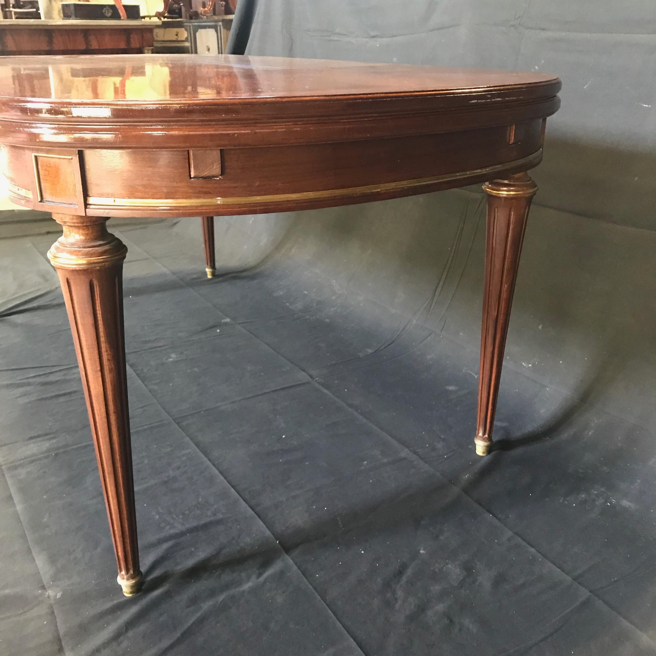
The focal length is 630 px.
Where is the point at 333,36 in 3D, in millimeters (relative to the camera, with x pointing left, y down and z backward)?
(-16, -899, -1959)

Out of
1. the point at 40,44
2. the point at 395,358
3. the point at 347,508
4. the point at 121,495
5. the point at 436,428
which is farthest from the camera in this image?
the point at 40,44

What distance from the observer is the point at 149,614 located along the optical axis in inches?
34.1

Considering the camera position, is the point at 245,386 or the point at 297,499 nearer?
the point at 297,499

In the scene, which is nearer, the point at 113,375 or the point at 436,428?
the point at 113,375

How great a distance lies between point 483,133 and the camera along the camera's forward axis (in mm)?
821

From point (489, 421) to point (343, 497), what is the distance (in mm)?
316

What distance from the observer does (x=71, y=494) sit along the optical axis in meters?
1.10

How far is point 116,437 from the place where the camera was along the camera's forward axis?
31.4 inches

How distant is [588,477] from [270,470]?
0.58 metres

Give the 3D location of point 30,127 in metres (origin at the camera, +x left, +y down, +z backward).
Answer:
(0.30, -0.20, -0.64)

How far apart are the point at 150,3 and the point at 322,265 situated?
6.17 feet

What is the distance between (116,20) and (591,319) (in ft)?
7.15

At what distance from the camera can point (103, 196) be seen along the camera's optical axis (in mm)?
662

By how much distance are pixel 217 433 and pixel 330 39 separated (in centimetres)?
133

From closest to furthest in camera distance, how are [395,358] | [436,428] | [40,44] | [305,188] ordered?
[305,188], [436,428], [395,358], [40,44]

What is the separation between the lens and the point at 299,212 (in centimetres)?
222

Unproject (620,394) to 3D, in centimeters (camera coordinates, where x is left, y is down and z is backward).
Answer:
(-57, 13, -125)

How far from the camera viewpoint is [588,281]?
1.32 metres

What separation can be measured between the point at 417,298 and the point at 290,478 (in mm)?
740

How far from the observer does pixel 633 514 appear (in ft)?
3.49

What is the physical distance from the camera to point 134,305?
74.5 inches

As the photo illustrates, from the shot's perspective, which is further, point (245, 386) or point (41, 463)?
point (245, 386)
